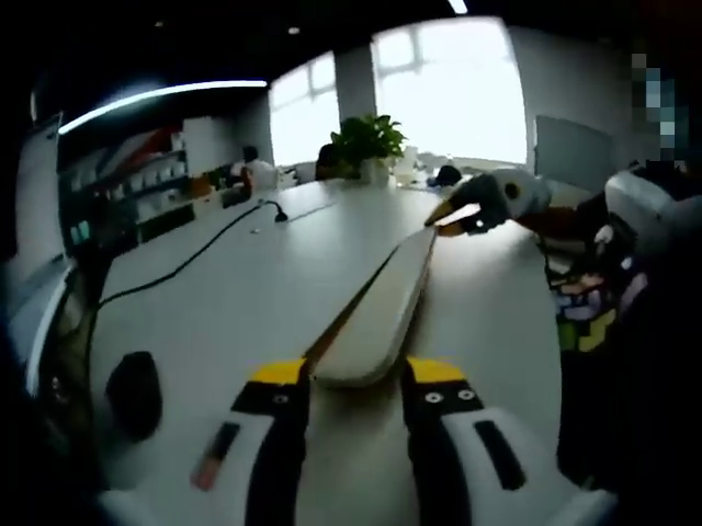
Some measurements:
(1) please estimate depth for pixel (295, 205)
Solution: In camera coordinates, pixel (295, 205) has a depth of 0.751m.
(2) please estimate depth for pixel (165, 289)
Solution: In camera coordinates, pixel (165, 289) has a depth of 0.296m.
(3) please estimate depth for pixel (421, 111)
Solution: In camera coordinates, pixel (421, 111) has a depth of 2.095m.
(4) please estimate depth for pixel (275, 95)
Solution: In camera coordinates, pixel (275, 95) has a depth of 3.084m.
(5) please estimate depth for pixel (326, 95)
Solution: In camera coordinates, pixel (326, 95) has a depth of 2.620m.
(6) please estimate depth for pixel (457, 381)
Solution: In camera coordinates, pixel (457, 381) has a depth of 0.080m.
